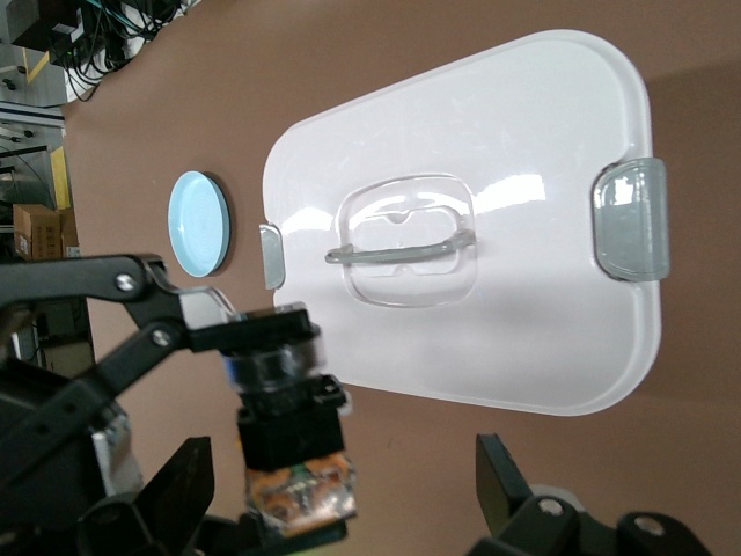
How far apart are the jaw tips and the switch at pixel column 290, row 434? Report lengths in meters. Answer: 0.026
